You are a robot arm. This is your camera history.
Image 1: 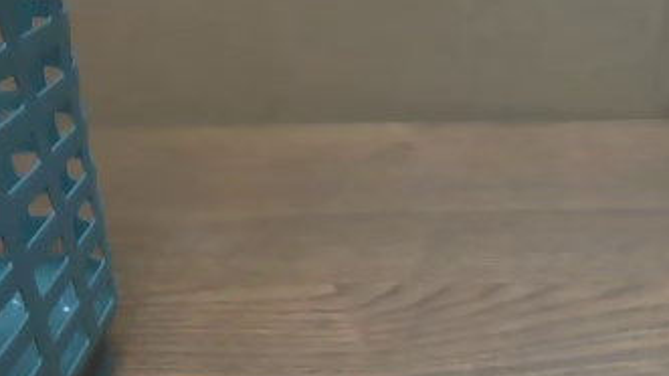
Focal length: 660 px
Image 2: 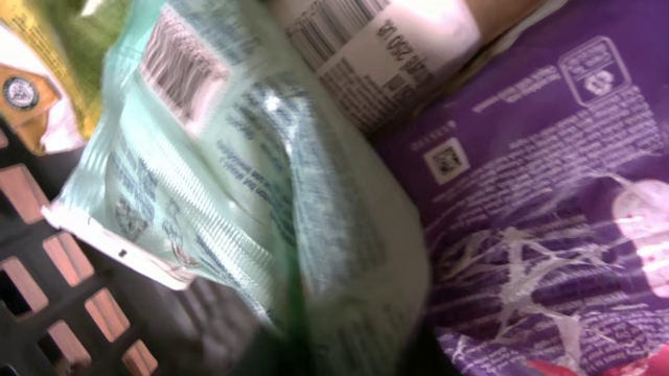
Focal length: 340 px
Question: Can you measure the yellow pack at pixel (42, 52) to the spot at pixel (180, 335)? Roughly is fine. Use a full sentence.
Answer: distance from the yellow pack at pixel (42, 52) to the spot at pixel (180, 335) is roughly 16 cm

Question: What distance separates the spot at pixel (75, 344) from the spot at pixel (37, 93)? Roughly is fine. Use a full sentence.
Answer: The real-world distance between the spot at pixel (75, 344) and the spot at pixel (37, 93) is approximately 12 cm.

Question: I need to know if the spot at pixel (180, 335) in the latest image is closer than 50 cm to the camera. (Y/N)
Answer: Y

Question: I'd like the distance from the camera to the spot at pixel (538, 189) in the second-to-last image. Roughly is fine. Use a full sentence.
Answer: The distance from the camera to the spot at pixel (538, 189) in the second-to-last image is 49 cm.

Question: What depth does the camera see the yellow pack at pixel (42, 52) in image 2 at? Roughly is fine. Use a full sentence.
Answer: From where the picture was taken, the yellow pack at pixel (42, 52) in image 2 is about 10 cm away.

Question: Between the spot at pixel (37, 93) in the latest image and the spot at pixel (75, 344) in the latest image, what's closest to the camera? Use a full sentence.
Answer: Between the spot at pixel (37, 93) in the latest image and the spot at pixel (75, 344) in the latest image, the one more in the foreground is the spot at pixel (37, 93) in the latest image.

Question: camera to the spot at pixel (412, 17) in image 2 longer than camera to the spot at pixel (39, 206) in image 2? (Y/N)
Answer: N

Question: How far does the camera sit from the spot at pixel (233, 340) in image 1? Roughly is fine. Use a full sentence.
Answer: In camera coordinates, the spot at pixel (233, 340) in image 1 has a depth of 38 cm.

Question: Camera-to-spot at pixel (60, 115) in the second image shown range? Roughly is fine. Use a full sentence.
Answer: The picture puts the spot at pixel (60, 115) in the second image shown at a depth of 11 cm.

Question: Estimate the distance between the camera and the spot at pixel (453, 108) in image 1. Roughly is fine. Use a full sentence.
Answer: Relative to the camera, the spot at pixel (453, 108) in image 1 sits at a depth of 63 cm.

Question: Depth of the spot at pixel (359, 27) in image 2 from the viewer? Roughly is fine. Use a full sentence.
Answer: Measured from the camera, the spot at pixel (359, 27) in image 2 is 8 cm away.

